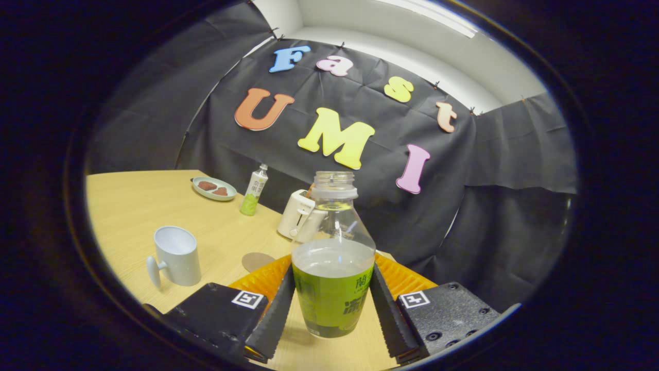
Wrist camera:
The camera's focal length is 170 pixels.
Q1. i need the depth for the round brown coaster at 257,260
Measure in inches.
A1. Roughly 13.1 inches.

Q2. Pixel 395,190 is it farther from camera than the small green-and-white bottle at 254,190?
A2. Yep.

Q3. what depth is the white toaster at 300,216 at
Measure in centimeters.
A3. Roughly 49.6 centimeters.

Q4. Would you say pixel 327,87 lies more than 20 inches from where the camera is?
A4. Yep.

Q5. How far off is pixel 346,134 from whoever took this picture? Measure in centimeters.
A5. Roughly 80.1 centimeters.

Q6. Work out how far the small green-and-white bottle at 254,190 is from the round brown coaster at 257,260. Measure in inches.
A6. Roughly 11.9 inches.

